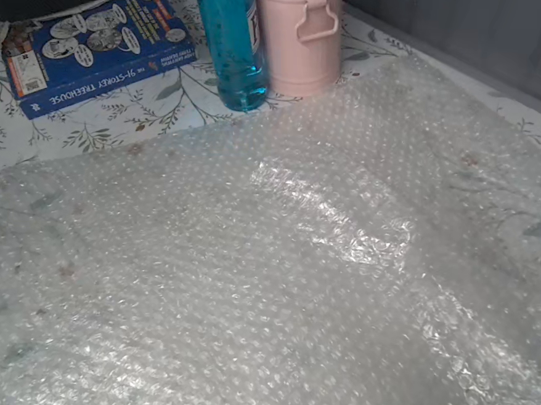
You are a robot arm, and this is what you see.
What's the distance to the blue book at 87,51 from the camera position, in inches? 18.1
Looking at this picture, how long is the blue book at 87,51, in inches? 7.4
